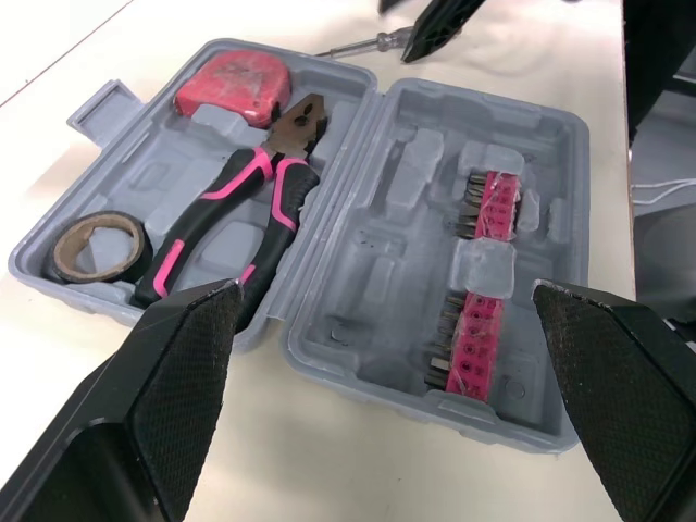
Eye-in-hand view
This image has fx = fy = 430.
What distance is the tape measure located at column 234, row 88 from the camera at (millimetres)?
About 256 mm
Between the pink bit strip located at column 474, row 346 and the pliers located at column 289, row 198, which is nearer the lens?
The pink bit strip
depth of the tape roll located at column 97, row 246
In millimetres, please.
About 203 mm
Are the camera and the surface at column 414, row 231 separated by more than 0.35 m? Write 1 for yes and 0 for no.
0
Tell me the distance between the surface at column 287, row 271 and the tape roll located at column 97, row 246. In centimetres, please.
About 9.4 cm
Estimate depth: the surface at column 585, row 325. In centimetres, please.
About 8.3 cm
